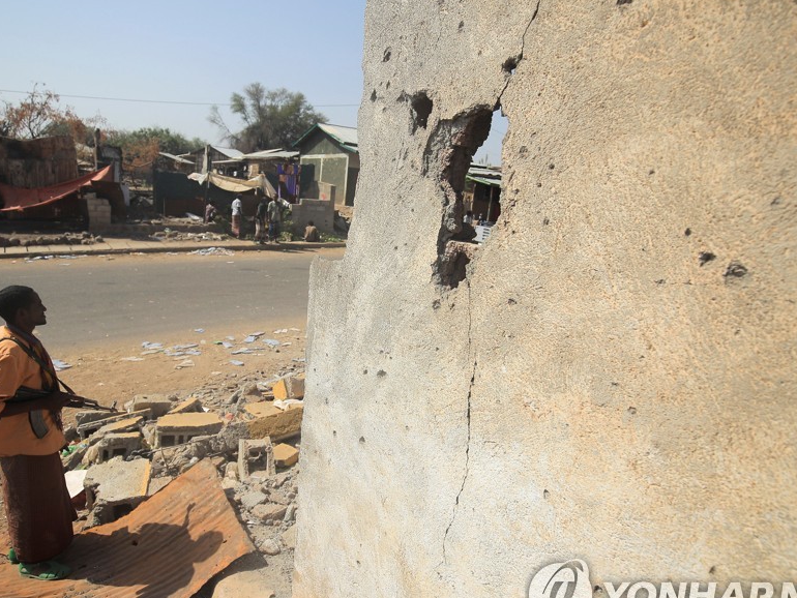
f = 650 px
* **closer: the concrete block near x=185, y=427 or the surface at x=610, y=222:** the surface at x=610, y=222
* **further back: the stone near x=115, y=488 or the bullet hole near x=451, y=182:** the stone
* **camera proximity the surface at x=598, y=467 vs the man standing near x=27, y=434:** the surface at x=598, y=467
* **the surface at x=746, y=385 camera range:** 1.50 metres
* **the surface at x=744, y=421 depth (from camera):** 1.50 metres
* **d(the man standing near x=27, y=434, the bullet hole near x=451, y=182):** 2.49 metres
